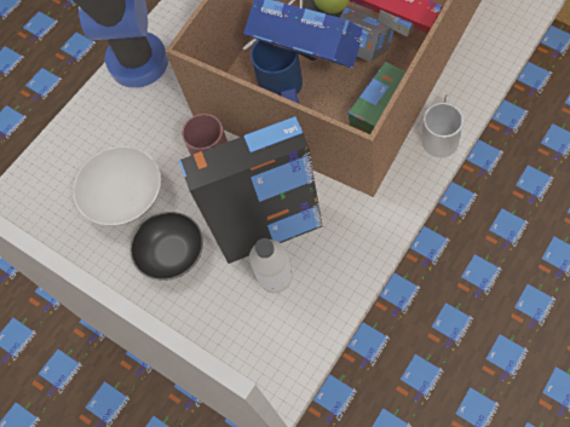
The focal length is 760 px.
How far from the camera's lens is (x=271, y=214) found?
1281 mm

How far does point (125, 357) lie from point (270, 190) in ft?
3.498

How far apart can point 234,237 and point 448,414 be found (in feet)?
3.064

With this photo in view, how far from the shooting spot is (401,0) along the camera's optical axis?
57.31 inches

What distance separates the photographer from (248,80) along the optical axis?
1.548 m

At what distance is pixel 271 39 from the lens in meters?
1.358

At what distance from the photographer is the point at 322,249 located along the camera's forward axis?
1.389m

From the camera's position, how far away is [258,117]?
1.373 meters

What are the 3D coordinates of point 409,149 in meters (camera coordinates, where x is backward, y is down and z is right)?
(-1.449, -0.123, 0.239)

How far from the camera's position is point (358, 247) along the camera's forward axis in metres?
1.382

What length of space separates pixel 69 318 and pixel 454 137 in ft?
4.148

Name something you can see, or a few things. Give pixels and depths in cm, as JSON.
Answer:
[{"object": "bottle", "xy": [271, 265], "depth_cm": 126.2}, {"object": "box", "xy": [304, 32], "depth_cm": 131.9}]

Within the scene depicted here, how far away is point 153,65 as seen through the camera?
154.8cm

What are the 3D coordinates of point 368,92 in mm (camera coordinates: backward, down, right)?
(-1415, -226, 156)

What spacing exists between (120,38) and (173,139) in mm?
214
